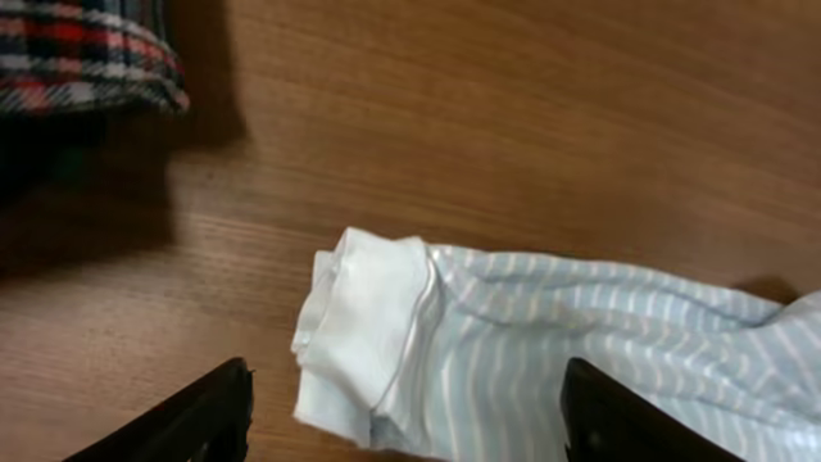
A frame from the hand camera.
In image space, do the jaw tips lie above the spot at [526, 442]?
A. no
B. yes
B.
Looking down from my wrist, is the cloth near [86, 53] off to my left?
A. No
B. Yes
B.
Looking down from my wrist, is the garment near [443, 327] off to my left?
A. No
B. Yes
A.
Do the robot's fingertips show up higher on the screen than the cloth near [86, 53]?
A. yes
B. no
B.
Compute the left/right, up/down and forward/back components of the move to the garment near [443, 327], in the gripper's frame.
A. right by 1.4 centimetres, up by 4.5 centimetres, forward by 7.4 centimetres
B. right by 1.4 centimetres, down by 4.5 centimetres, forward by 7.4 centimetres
B.
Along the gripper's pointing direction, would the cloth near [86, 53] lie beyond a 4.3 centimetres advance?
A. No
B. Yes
B.
